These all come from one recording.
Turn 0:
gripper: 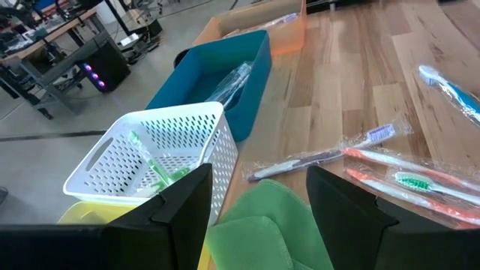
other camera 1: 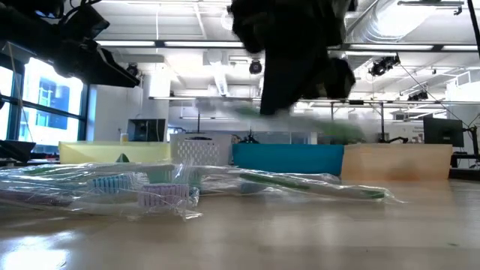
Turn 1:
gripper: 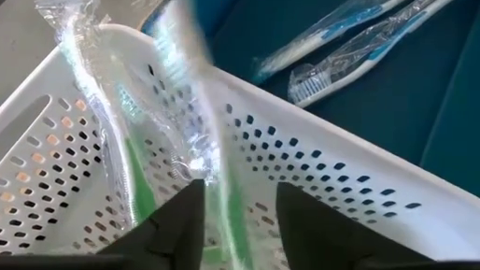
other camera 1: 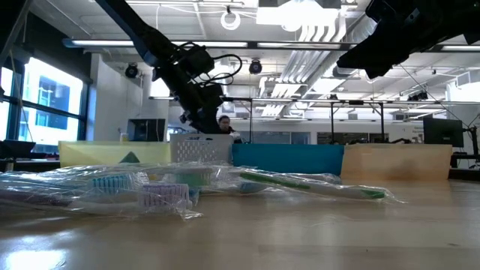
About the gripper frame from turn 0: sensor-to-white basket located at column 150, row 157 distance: 14.2 in
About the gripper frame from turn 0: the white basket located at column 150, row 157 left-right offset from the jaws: left by 5.8 in
